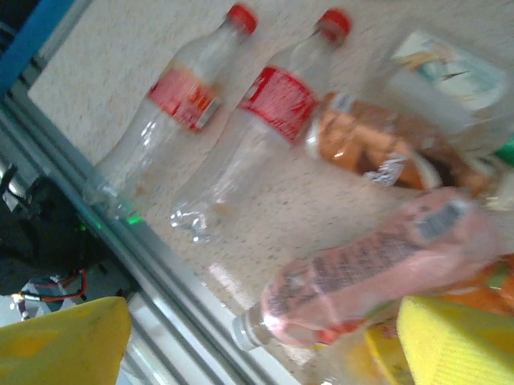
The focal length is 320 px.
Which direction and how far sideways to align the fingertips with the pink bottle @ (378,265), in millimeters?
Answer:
right: 81 mm
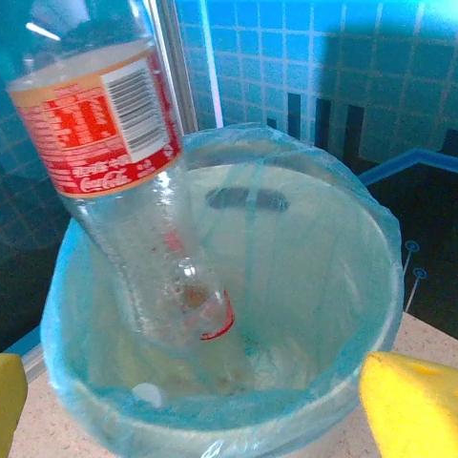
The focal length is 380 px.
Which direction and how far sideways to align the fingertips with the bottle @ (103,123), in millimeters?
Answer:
left: 32 mm
